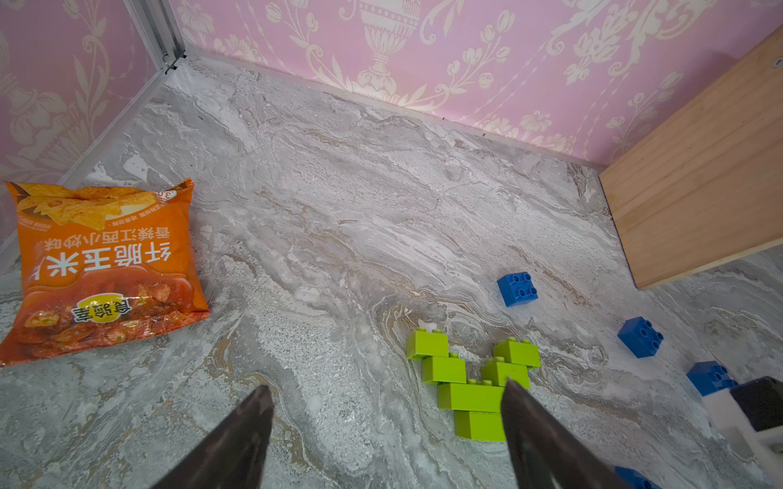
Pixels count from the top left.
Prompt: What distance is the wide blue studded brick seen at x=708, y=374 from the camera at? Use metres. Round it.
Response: approximately 0.32 metres

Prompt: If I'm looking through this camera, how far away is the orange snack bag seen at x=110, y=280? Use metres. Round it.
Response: approximately 0.21 metres

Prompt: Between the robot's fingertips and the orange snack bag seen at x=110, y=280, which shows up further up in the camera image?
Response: the orange snack bag seen at x=110, y=280

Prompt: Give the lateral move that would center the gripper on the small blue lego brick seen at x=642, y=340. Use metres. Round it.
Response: right 0.30 metres

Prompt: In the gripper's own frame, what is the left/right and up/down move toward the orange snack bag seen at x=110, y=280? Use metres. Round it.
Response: left 0.21 metres / down 0.03 metres

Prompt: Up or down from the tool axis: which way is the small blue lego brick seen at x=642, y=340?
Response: down

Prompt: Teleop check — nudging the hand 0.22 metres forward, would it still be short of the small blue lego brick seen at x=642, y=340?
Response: no

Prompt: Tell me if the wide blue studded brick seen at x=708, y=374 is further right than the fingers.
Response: yes

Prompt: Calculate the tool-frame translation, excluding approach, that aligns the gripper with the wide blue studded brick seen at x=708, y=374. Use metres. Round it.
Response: right 0.38 metres / down 0.19 metres

